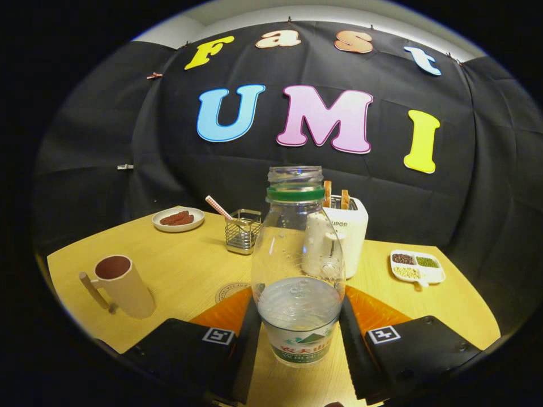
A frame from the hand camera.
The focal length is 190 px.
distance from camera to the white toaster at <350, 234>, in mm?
305 millimeters
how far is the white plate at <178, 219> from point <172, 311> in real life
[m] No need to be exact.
0.45 meters
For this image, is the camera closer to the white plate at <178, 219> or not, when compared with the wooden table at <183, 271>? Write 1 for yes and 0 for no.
0
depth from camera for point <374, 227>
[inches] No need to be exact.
24 inches
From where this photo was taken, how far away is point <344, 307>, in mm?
95 millimeters
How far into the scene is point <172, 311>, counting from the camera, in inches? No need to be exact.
9 inches
